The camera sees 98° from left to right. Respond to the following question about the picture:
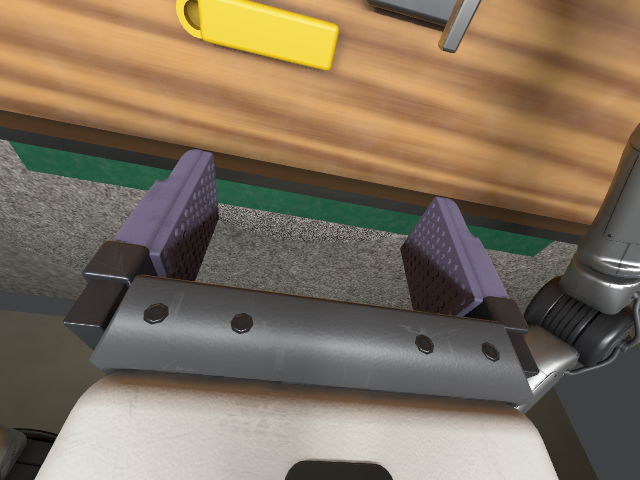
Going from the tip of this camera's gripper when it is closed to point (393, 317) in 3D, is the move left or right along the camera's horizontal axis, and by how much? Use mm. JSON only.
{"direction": "right", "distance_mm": 18}

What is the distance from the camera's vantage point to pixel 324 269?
2.18 metres

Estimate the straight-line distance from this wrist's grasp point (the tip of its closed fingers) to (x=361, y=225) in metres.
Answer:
1.68

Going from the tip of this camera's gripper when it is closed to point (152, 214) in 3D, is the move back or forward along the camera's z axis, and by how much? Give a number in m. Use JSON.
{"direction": "back", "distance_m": 0.048}

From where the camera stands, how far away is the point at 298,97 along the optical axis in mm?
390

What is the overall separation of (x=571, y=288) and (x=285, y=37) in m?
0.49

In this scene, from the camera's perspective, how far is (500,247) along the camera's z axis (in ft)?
6.25

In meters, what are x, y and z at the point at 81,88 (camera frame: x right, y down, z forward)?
(-0.334, -0.212, 0.389)

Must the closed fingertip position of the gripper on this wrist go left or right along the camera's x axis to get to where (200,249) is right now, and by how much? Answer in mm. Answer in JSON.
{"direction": "left", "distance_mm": 49}

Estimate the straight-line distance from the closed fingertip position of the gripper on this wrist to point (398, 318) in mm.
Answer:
72

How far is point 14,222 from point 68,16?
7.734ft

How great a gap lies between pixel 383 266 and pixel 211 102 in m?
1.89

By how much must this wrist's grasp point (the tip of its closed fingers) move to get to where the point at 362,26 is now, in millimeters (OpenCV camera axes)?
(50, -237, 197)

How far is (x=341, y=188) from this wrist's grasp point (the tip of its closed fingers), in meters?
0.34

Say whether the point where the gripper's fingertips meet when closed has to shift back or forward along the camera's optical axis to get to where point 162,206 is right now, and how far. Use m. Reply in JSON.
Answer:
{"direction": "back", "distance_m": 0.045}

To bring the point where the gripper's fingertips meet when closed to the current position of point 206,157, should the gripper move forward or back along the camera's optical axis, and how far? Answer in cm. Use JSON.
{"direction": "back", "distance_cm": 2.4}

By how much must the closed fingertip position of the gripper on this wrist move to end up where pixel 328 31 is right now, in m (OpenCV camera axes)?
(0.009, -0.225, 0.190)

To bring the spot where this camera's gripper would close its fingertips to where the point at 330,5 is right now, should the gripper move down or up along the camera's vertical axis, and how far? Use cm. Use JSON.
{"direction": "up", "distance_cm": 25.0}

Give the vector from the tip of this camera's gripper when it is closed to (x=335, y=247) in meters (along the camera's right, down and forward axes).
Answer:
(0.110, 0.069, 1.848)

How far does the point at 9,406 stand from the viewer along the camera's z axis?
2.42m
